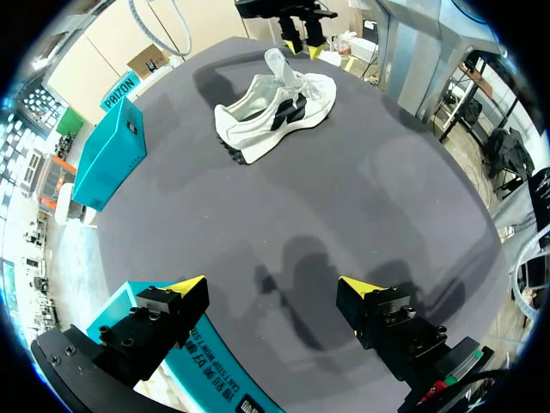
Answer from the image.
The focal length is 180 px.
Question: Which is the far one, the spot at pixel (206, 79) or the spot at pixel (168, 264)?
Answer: spot at pixel (206, 79)

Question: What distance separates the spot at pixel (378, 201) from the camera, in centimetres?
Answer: 28

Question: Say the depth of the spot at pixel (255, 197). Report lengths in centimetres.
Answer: 32

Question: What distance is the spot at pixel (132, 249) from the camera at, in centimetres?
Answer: 35

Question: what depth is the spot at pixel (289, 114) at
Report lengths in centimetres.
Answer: 30

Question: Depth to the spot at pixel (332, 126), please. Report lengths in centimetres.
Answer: 34

